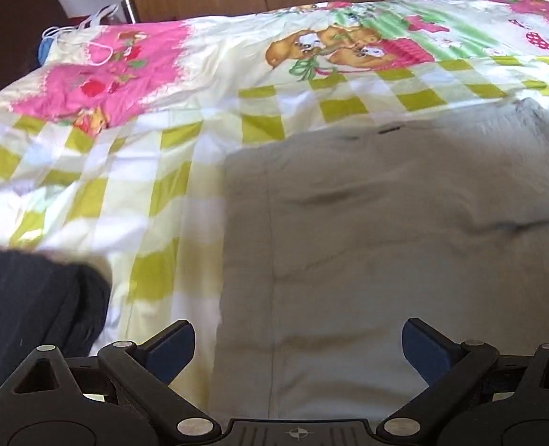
<question>in the picture how much farther away point (314, 55) is than point (487, 226)
Use m.</question>
<answer>0.361 m.</answer>
<question>From where the camera is, is point (38, 282) the more distant one compared to point (408, 11)? (Y/N)</question>
<answer>N</answer>
<question>Which one's nearer, point (91, 228) or point (242, 111)?</question>
<answer>Point (91, 228) is in front.</answer>
<question>What's the depth of point (330, 165) in this frame (m)?</question>
<answer>Roughly 0.352 m.</answer>
<question>How far is point (38, 282) away from point (487, 226) (m)?</question>
<answer>Looks like 0.378 m.</answer>
